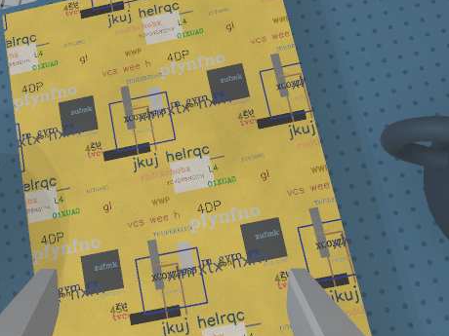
The book at (x=174, y=180): still ahead of the fingertips after they advance 19 centimeters in the direction they face?
A: Yes
B: No
Answer: B
The spot at (x=219, y=17): still ahead of the fingertips after they advance 21 centimeters in the direction they face?
A: No
B: Yes
Answer: A
The spot at (x=356, y=84): still ahead of the fingertips after they advance 5.8 centimeters in the direction they face?
A: No
B: Yes
Answer: B
